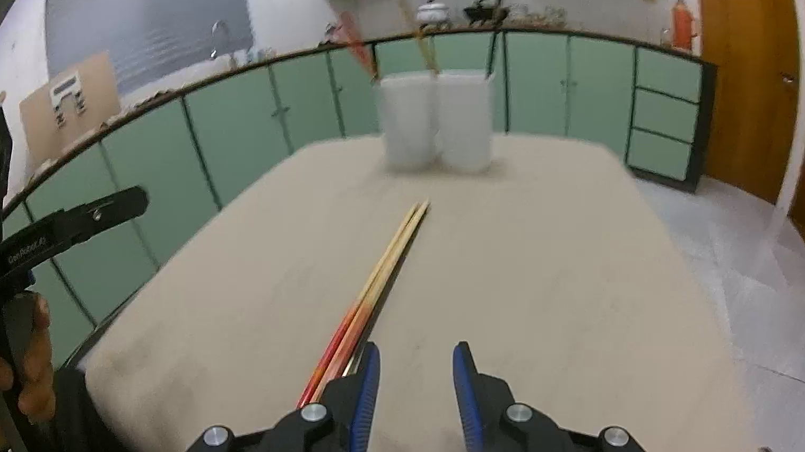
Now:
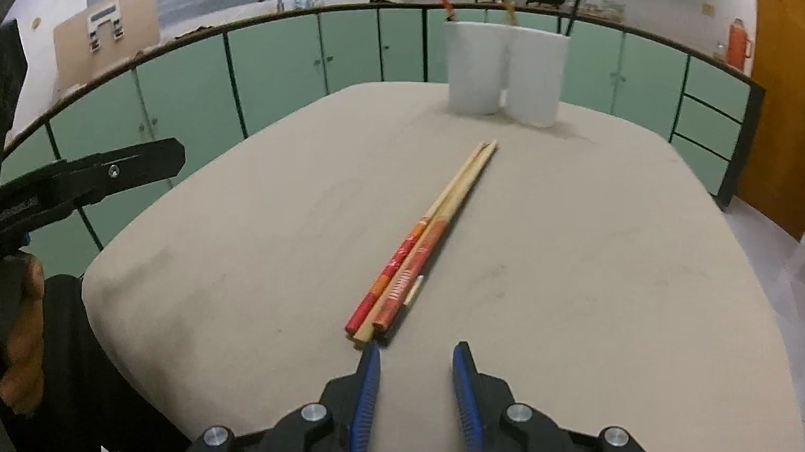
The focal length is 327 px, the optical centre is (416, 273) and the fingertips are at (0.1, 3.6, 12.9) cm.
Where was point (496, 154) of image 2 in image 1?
[428, 215]
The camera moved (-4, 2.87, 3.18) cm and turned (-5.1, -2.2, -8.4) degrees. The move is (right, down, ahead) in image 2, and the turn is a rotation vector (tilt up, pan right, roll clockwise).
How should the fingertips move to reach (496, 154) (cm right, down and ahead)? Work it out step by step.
In image 1: (428, 215)
Lens distortion: too large to triangulate
Depth ≈ 28.3 cm
Right of the camera ≈ 7.5 cm
Down from the camera ≈ -11.1 cm
Offset = (right, down, depth) − fingertips = (7.5, -11.1, 28.3) − (0.1, 3.6, 12.9) = (7.4, -14.7, 15.4) cm
Between the fingers? no
